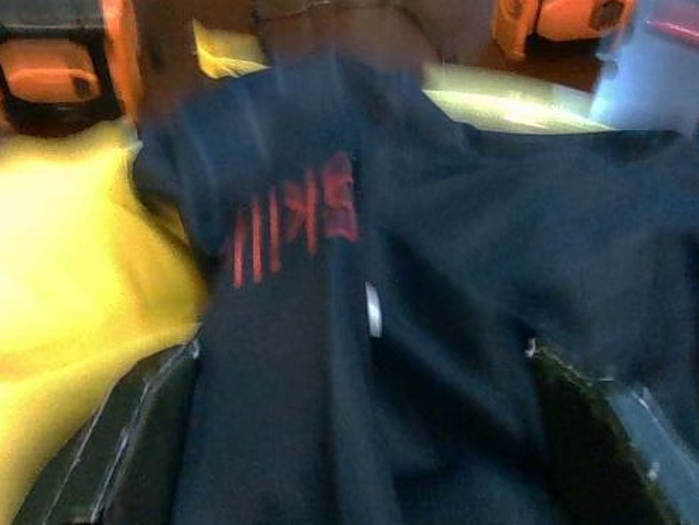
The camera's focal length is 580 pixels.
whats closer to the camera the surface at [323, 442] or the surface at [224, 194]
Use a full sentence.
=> Of the surface at [323, 442] and the surface at [224, 194], nearest the camera position is the surface at [323, 442].
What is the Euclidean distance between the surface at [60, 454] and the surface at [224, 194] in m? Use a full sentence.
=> The surface at [224, 194] lies at a distance from the surface at [60, 454] of about 0.086 metres.
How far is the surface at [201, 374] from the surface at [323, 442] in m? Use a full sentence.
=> A straight line from the surface at [201, 374] to the surface at [323, 442] would be 0.029 metres long.
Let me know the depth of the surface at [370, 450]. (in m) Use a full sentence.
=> The surface at [370, 450] has a depth from the camera of 0.088 metres.
